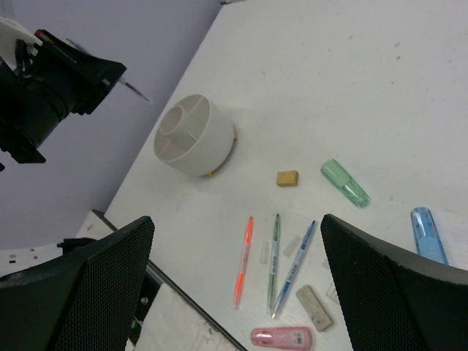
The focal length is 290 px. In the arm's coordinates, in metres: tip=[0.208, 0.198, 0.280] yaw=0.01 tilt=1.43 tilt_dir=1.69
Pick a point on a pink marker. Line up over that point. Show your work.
Pink marker: pixel (285, 338)
Where the gripper would land: (371, 286)
Offset right in the picture ≈ -0.113 m
Offset up in the picture ≈ -0.054 m
Picture right, in the arm's axes = (cos(yaw), sin(yaw)) = (cos(0.01), sin(0.01)) = (1.000, 0.010)
Picture up, in the arm's axes = (-sin(yaw), cos(yaw)) = (-0.010, 1.000)
Move = offset right × picture right + offset up × picture up = -0.113 × (1.000, 0.010) + (-0.054) × (-0.010, 1.000) = (-0.112, -0.055) m
Target = tip + move = (0.208, 0.198) + (-0.112, -0.055) = (0.096, 0.143) m
Distance to move = √((-0.112)² + (-0.055)²) = 0.125 m
Already lined up (within 0.02 m)? 0.125 ≥ 0.02, so no
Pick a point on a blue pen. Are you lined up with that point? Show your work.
Blue pen: pixel (301, 252)
Where the gripper would land: (371, 286)
Offset right in the picture ≈ -0.080 m
Offset up in the picture ≈ 0.052 m
Picture right, in the arm's axes = (cos(yaw), sin(yaw)) = (cos(0.01), sin(0.01)) = (1.000, 0.010)
Picture up, in the arm's axes = (-sin(yaw), cos(yaw)) = (-0.010, 1.000)
Move = offset right × picture right + offset up × picture up = -0.080 × (1.000, 0.010) + 0.052 × (-0.010, 1.000) = (-0.081, 0.051) m
Target = tip + move = (0.208, 0.198) + (-0.081, 0.051) = (0.127, 0.249) m
Distance to move = √((-0.081)² + 0.051²) = 0.096 m
Lined up (within 0.02 m)? 0.096 ≥ 0.02, so no
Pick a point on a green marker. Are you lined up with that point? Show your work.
Green marker: pixel (275, 245)
Where the gripper would land: (371, 286)
Offset right in the picture ≈ -0.121 m
Offset up in the picture ≈ 0.069 m
Picture right, in the arm's axes = (cos(yaw), sin(yaw)) = (cos(0.01), sin(0.01)) = (1.000, 0.010)
Picture up, in the arm's axes = (-sin(yaw), cos(yaw)) = (-0.010, 1.000)
Move = offset right × picture right + offset up × picture up = -0.121 × (1.000, 0.010) + 0.069 × (-0.010, 1.000) = (-0.122, 0.068) m
Target = tip + move = (0.208, 0.198) + (-0.122, 0.068) = (0.086, 0.266) m
Distance to move = √((-0.122)² + 0.068²) = 0.140 m
Lined up (within 0.02 m)? 0.140 ≥ 0.02, so no
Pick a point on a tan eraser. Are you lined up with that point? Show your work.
Tan eraser: pixel (287, 178)
Where the gripper would land: (371, 286)
Offset right in the picture ≈ -0.089 m
Offset up in the picture ≈ 0.170 m
Picture right, in the arm's axes = (cos(yaw), sin(yaw)) = (cos(0.01), sin(0.01)) = (1.000, 0.010)
Picture up, in the arm's axes = (-sin(yaw), cos(yaw)) = (-0.010, 1.000)
Move = offset right × picture right + offset up × picture up = -0.089 × (1.000, 0.010) + 0.170 × (-0.010, 1.000) = (-0.091, 0.169) m
Target = tip + move = (0.208, 0.198) + (-0.091, 0.169) = (0.117, 0.367) m
Distance to move = √((-0.091)² + 0.169²) = 0.192 m
Lined up (within 0.02 m)? 0.192 ≥ 0.02, so no
